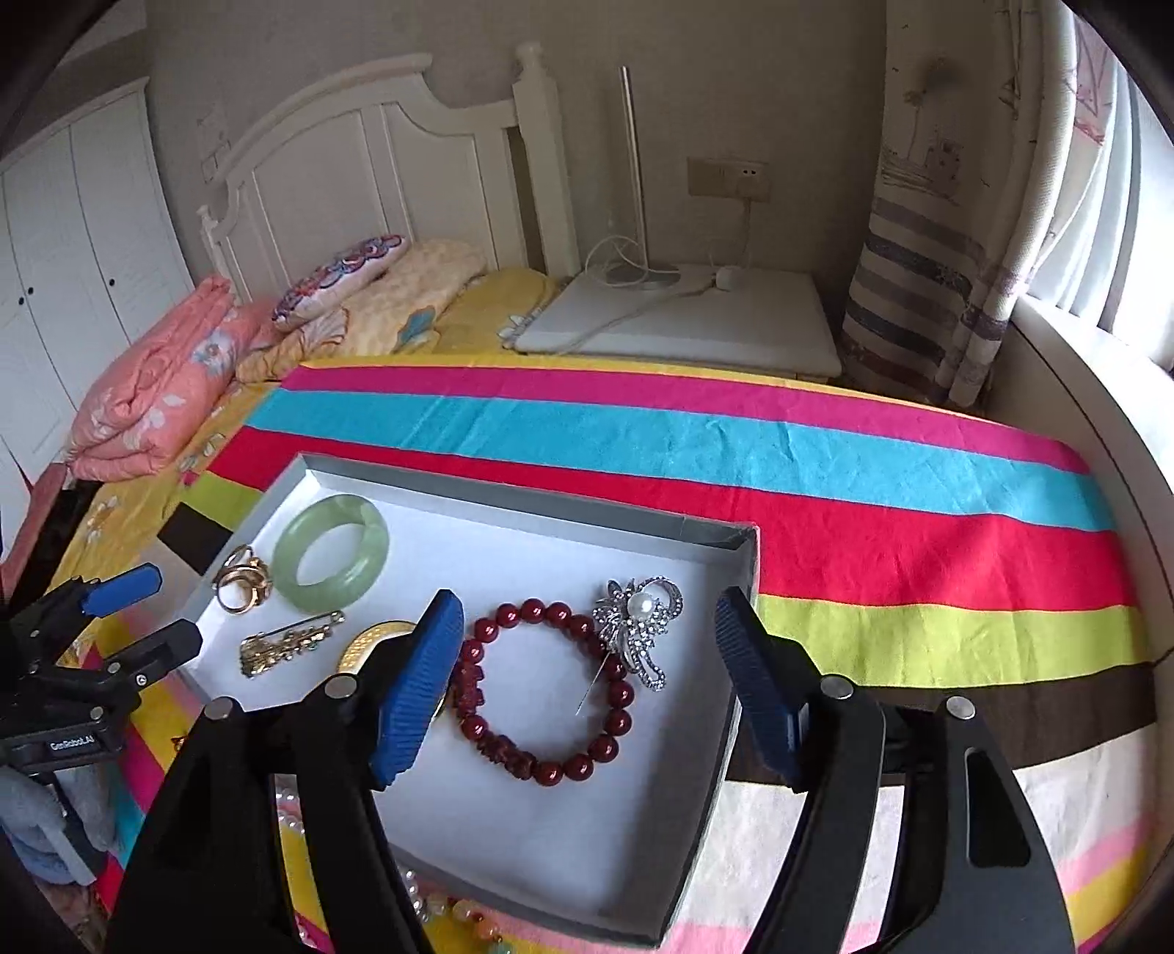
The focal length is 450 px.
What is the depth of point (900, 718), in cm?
6.5
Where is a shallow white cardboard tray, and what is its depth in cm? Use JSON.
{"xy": [593, 859], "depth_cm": 12.2}
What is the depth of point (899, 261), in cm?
48.4
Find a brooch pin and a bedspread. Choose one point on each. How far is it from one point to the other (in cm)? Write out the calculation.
Brooch pin: at (629, 617), depth ~ 17.8 cm
Bedspread: at (939, 555), depth ~ 18.9 cm
Offset in the image plane ~ 17.3 cm
Depth offset = 18.9 - 17.8 = 1.1 cm
Distance = sqrt(offset in the image plane**2 + depth offset**2) = sqrt(17.3**2 + 1.1**2) = 17.3 cm
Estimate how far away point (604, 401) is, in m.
0.311
